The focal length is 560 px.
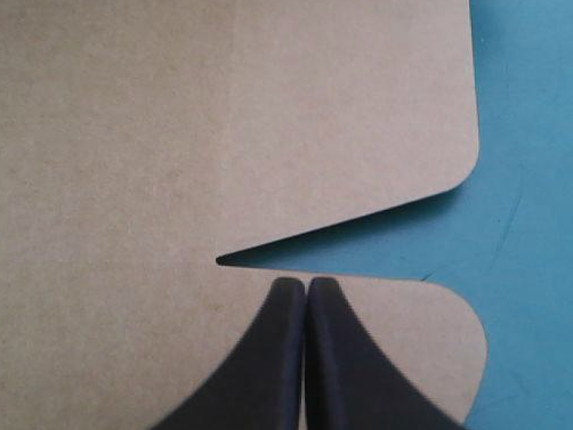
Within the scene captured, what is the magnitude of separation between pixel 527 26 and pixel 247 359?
0.22m

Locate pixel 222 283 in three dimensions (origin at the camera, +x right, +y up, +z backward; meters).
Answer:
(-0.024, -0.025, -0.213)

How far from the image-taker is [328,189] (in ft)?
0.72

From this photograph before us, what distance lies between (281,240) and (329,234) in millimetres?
19

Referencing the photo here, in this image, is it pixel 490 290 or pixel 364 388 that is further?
pixel 490 290

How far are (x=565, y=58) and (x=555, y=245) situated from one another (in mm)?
85

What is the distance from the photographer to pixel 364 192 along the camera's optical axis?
21.9cm

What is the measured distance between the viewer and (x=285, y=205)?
0.22 metres

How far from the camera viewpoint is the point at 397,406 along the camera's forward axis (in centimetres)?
7.5

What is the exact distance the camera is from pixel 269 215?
0.22 meters

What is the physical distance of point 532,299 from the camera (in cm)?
20.8

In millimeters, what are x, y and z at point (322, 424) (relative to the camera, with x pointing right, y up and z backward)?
(5, -29, -81)

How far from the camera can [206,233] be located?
0.22 metres

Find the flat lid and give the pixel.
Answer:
(162, 92)

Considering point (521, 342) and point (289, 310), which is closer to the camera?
point (289, 310)

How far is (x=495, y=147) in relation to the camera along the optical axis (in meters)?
0.23
